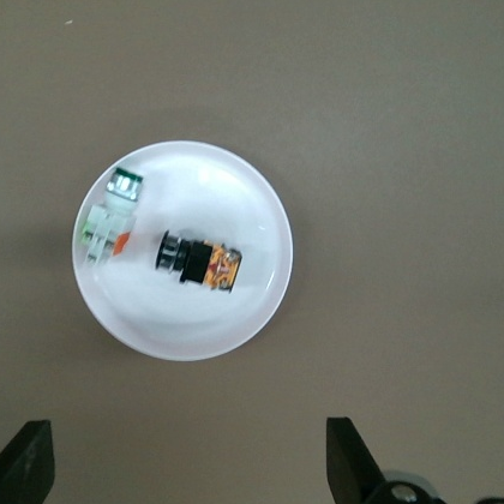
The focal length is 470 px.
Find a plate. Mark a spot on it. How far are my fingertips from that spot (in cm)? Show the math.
Where the fingertips would meet: at (189, 427), depth ≈ 16.4 cm
Plate: at (202, 193), depth ≈ 39.1 cm
Forward = object depth - fingertip depth = 39.1 - 16.4 = 22.7 cm
Right of the fingertips ≈ -0.4 cm
Down from the fingertips ≈ -11.4 cm
Distance = √(forward² + right² + down²) = √(22.7² + (-0.4)² + (-11.4)²) = 25.4 cm
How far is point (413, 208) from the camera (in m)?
0.389
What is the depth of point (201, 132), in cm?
38.7
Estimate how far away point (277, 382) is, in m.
0.417
